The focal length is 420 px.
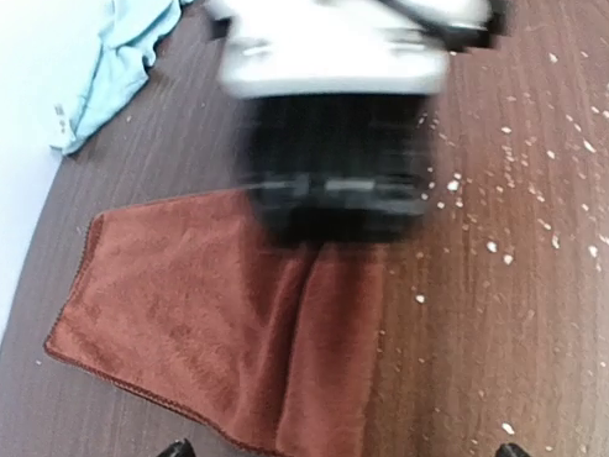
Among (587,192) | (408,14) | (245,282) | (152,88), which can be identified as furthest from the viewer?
(152,88)

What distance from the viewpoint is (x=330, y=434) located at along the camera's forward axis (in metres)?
0.164

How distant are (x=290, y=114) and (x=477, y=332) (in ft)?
0.453

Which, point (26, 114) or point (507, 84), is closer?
point (507, 84)

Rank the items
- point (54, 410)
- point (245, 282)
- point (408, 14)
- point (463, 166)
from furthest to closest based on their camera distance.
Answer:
point (54, 410) → point (245, 282) → point (463, 166) → point (408, 14)

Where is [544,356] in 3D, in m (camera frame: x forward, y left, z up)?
(0.147, -0.100, -0.053)

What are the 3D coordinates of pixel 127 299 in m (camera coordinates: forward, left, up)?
(0.280, 0.129, -0.049)

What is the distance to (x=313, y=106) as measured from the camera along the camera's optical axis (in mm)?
74

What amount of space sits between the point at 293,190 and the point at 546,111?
0.622 ft

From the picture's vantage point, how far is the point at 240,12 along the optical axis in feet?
0.276

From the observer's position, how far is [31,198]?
477 mm

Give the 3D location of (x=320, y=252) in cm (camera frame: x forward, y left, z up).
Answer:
(21.3, -0.8, -1.2)

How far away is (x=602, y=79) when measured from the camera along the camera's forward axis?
0.182m

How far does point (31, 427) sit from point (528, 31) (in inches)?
20.77

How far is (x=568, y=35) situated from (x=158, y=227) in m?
0.310

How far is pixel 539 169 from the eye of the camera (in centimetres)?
18.2

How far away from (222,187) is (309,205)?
23.5 centimetres

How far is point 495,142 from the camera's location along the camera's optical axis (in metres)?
0.201

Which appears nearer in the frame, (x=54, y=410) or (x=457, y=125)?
(x=457, y=125)

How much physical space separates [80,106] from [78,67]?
0.116 metres

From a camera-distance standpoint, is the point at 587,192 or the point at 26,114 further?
the point at 26,114

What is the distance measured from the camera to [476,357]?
163 mm

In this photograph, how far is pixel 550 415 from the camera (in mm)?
136
